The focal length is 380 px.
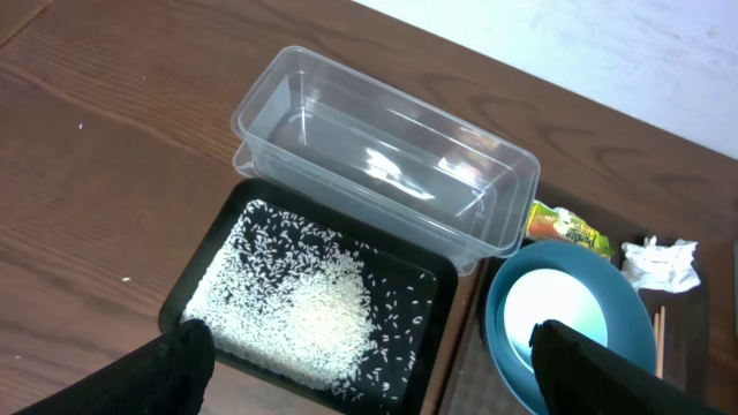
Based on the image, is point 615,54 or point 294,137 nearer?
point 294,137

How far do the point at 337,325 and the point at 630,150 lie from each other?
0.526 meters

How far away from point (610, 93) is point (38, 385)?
81.4 cm

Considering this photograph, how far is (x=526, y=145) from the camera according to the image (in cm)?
55.4

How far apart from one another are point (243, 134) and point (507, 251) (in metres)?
0.288

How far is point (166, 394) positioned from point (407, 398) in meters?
0.365

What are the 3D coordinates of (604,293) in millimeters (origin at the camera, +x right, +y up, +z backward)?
(285, -104, -454)

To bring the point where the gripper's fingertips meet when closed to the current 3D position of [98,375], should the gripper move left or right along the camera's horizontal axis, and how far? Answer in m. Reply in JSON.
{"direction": "left", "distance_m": 0.048}

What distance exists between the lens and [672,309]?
48.7 cm

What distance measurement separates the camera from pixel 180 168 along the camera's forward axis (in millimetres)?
455

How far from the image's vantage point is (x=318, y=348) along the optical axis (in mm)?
401

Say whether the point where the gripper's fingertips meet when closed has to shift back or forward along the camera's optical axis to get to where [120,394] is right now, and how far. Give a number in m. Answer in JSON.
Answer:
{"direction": "back", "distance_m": 0.031}

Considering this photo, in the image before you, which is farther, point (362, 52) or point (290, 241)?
point (362, 52)

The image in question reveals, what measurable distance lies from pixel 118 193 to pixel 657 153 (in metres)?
0.772

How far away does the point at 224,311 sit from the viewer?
0.399m

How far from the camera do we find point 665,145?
1.973 ft

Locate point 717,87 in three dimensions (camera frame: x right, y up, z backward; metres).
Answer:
(0.490, 0.172, -0.526)

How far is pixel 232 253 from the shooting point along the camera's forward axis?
423 mm

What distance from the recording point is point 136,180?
1.446 ft

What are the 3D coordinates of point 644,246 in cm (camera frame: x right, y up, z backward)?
(36.1, -5.0, -49.2)

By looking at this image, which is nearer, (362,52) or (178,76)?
(178,76)

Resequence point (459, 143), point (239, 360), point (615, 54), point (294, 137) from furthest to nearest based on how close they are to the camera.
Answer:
point (615, 54), point (294, 137), point (459, 143), point (239, 360)

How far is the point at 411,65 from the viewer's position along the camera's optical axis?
576mm

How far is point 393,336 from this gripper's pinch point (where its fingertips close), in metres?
0.343

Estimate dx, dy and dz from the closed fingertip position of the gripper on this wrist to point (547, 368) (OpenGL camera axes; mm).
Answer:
(42, -4, 9)

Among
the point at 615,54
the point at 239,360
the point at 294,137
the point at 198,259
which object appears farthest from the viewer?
the point at 615,54

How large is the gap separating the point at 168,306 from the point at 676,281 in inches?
24.37
